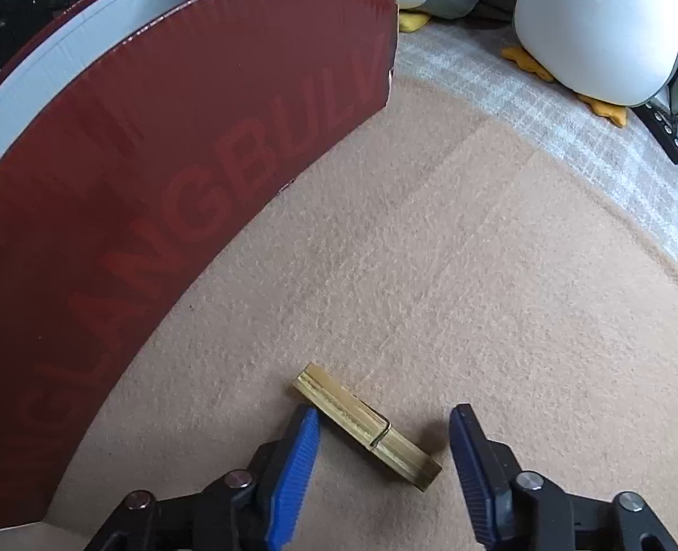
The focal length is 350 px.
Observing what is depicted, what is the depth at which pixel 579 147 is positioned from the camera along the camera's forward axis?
168 mm

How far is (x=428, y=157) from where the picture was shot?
0.164m

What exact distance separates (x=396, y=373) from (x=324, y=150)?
10.8 centimetres

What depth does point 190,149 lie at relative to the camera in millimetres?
101

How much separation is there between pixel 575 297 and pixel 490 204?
0.192ft

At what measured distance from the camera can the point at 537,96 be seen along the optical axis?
18.7 cm

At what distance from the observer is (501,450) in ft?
0.267

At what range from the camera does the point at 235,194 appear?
0.436 ft

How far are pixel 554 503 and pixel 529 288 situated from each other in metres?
0.099

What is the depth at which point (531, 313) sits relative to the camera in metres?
0.130

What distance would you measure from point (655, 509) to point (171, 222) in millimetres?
246

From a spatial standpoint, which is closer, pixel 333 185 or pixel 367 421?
pixel 367 421

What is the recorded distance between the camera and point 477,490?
0.229 feet

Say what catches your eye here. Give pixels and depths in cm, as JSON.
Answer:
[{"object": "small wooden clothespin", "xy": [367, 426], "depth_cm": 10.8}, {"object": "tall dark-red cardboard box", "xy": [152, 199], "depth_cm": 10.0}, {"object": "tan felt mat", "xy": [495, 244], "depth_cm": 14.4}]

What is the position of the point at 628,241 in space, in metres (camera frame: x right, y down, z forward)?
(0.152, -0.024, 0.141)

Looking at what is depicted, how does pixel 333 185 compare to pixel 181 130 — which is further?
pixel 333 185

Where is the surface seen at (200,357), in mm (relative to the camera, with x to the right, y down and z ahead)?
(-58, 32, 133)
